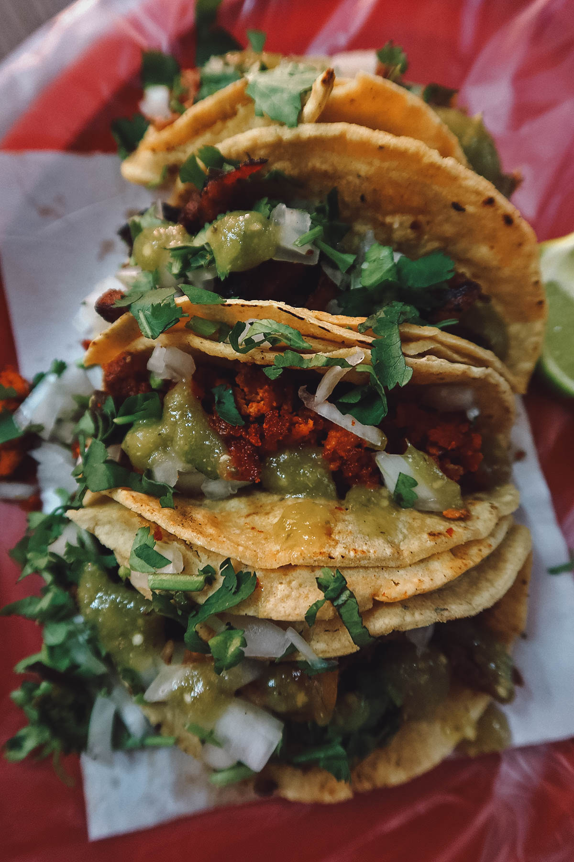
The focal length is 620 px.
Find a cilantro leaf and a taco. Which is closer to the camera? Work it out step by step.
Cilantro leaf: pixel (301, 363), depth ≈ 14.7 cm
Taco: pixel (314, 692), depth ≈ 16.9 cm
Depths: 14.7 < 16.9
Closer to the camera: cilantro leaf
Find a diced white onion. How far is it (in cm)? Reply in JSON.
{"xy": [342, 419], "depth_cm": 15.6}
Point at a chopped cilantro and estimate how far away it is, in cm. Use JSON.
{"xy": [219, 601], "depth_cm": 14.9}
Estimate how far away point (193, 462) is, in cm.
16.0
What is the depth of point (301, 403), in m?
0.164
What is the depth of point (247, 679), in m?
0.169
